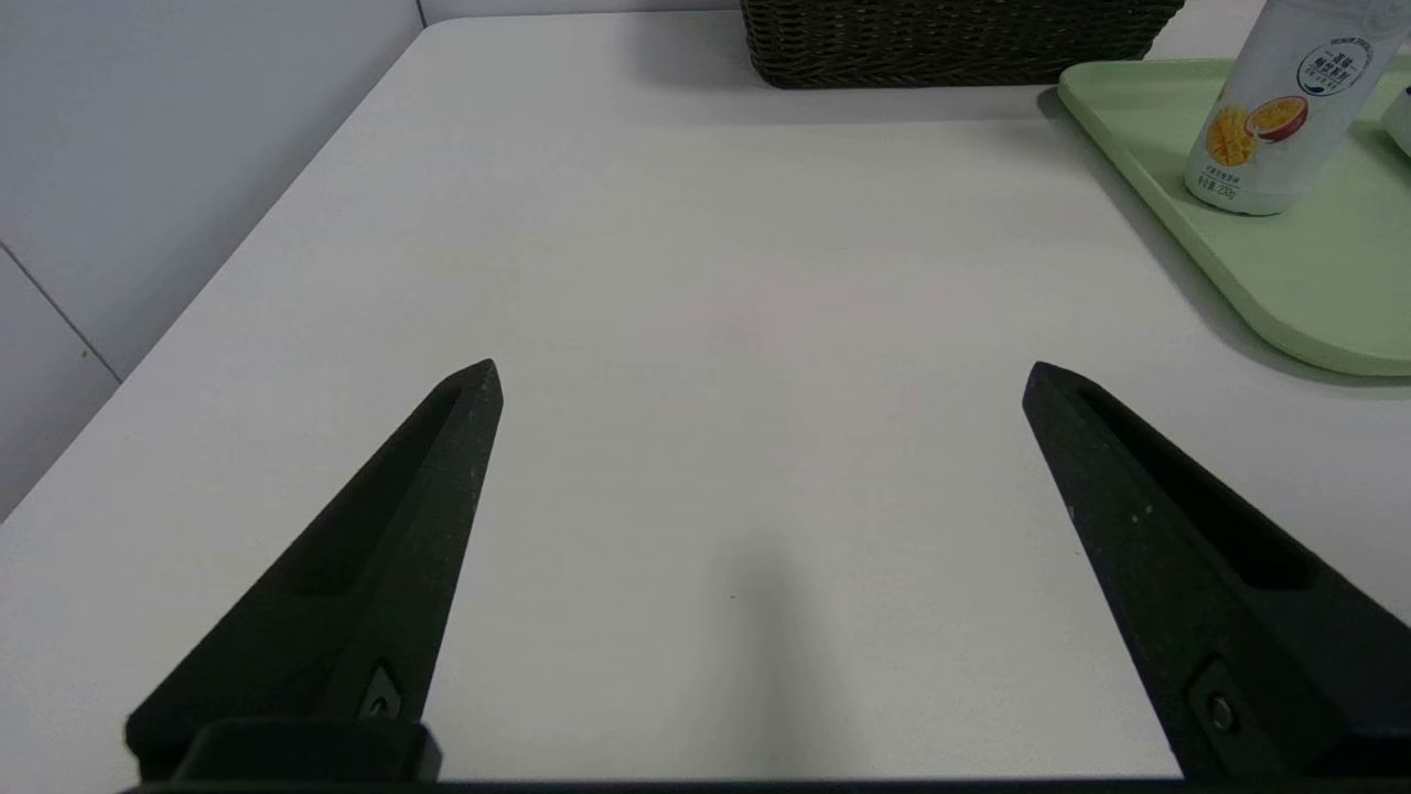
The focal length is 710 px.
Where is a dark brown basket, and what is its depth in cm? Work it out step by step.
Pixel: (825, 42)
Endpoints: (749, 44), (1150, 44)
Apparent size = 1150 - 749 = 401 px
Physical size ≈ 23.6 cm
Depth = focal length × physical size / apparent size = 710 × 23.6 / 401 = 41.8 cm
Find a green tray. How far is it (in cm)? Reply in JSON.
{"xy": [1305, 266], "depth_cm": 29.0}
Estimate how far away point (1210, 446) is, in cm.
22.6
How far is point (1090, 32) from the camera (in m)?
0.407
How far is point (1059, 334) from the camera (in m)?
0.267
